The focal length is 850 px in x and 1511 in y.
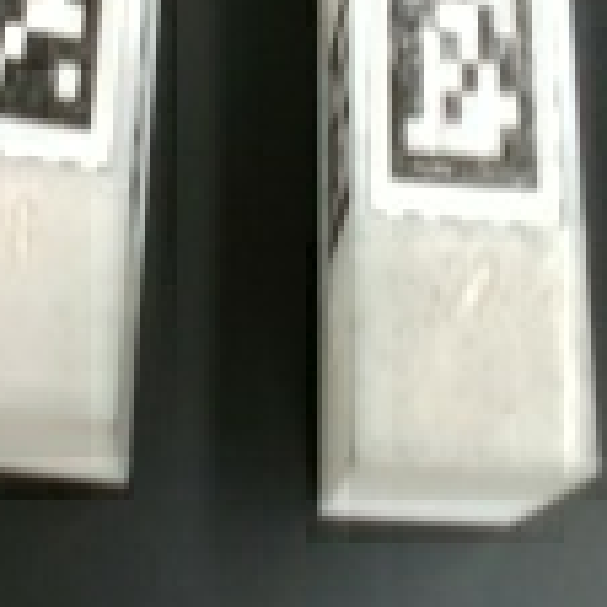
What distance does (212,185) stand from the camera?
13.6cm

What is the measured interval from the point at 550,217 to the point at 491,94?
0.011 meters

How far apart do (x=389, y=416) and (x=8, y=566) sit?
60mm

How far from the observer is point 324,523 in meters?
0.132

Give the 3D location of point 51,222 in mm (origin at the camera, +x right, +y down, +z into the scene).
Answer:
(-30, -5, 99)

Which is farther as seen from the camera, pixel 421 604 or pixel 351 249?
pixel 421 604

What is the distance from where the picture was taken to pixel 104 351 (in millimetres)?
99

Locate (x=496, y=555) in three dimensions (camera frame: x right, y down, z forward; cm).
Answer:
(3.0, 2.2, 13.5)

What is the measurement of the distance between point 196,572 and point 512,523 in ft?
0.161

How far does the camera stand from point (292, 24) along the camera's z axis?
0.142m

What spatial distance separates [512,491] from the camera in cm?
11.4

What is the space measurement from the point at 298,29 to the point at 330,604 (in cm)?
5.3

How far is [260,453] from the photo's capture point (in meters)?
0.132

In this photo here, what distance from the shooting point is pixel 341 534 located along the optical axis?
0.132 meters

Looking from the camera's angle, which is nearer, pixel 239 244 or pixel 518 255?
pixel 518 255

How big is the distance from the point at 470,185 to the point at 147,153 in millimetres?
50

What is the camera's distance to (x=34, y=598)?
12.5 centimetres

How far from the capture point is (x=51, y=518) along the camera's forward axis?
12.6 cm

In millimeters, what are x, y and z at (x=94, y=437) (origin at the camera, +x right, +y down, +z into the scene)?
(-26, 10, 105)

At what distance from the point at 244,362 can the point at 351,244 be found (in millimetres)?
32

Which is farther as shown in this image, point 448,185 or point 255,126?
point 255,126
